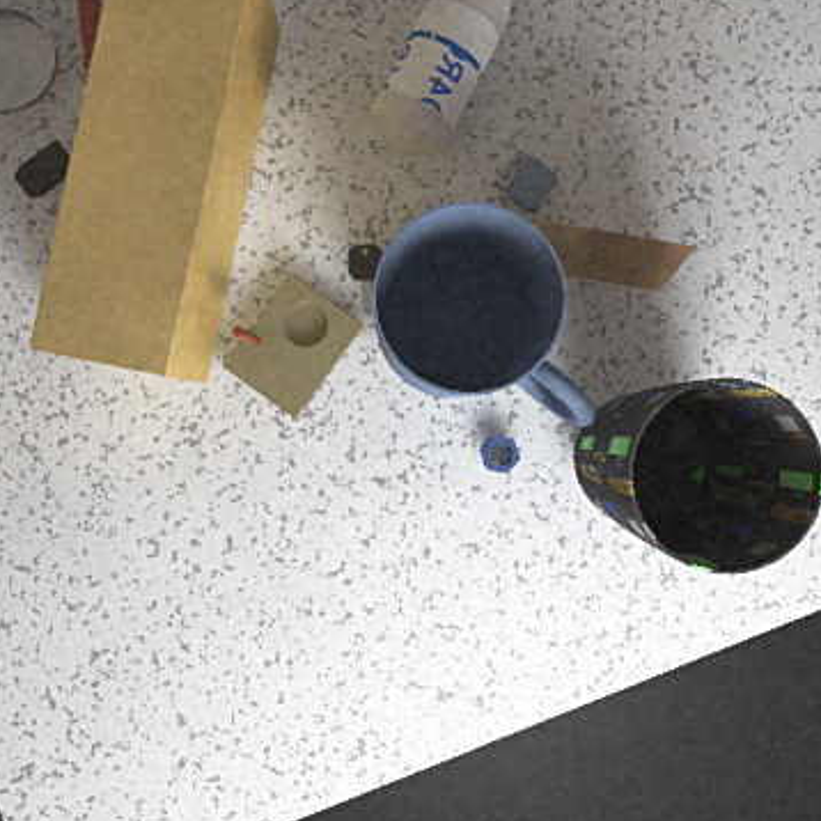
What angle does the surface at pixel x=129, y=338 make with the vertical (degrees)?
90
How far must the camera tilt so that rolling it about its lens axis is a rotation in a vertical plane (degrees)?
88
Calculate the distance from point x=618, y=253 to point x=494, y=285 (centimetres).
7
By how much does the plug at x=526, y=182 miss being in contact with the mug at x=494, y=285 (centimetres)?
3
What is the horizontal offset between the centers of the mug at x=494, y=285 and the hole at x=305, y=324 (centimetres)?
8
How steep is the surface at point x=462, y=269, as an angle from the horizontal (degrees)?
0
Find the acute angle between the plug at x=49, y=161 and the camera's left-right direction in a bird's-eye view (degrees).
37
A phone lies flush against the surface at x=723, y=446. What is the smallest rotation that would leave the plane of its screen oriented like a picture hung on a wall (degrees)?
3
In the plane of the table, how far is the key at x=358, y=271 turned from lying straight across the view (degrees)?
88
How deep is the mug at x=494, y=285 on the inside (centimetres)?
10
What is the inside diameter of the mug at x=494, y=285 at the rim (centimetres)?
8
